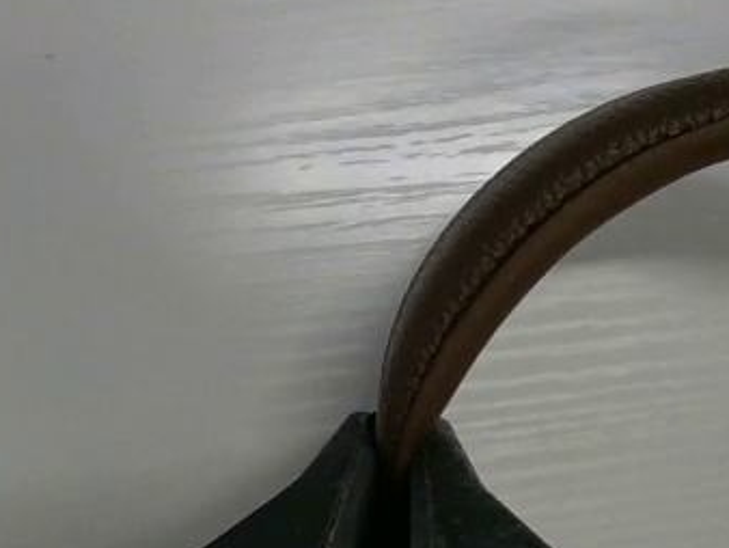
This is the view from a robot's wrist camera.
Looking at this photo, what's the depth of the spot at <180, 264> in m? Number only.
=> 0.156
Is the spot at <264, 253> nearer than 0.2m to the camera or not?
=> yes
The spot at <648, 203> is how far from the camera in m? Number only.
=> 0.166
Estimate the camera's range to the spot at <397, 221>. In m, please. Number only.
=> 0.161
